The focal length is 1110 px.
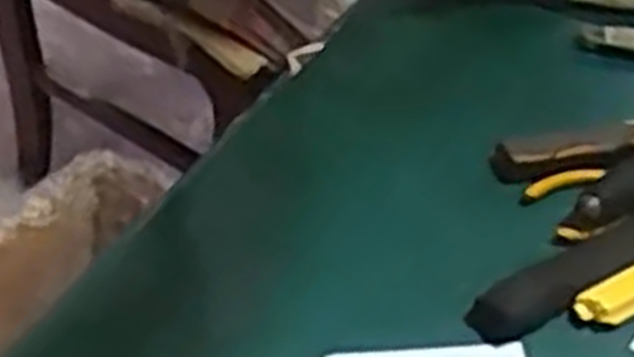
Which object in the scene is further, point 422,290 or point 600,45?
point 600,45

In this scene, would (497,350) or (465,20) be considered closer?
(497,350)

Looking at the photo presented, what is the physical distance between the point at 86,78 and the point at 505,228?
132.4 cm

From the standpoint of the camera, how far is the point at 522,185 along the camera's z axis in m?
0.614

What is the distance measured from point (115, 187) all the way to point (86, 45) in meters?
0.802

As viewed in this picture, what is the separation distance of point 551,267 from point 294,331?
135 millimetres

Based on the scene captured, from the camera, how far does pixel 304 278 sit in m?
0.570

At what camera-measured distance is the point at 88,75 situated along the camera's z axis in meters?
1.811

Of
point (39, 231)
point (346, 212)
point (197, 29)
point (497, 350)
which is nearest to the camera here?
point (497, 350)

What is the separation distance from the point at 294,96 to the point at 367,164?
0.077 m

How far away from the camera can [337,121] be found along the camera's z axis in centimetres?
66.5

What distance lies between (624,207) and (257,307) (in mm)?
200

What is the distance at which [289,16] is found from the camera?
1.119 metres

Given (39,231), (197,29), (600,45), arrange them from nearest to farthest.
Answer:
(600,45), (39,231), (197,29)

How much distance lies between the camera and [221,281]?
0.573 m

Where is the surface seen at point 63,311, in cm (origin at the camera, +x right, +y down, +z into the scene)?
(-12.8, 6.7, 56.9)

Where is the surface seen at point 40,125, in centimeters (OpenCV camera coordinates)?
(-37.4, -7.2, 153.2)

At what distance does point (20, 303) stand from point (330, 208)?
48.5cm

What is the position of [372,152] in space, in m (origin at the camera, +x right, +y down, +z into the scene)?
(0.032, -0.015, 0.642)

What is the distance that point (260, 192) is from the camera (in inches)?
23.96

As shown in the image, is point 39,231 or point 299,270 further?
point 39,231

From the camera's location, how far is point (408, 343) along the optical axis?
1.789ft

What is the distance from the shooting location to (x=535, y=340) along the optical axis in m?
0.549
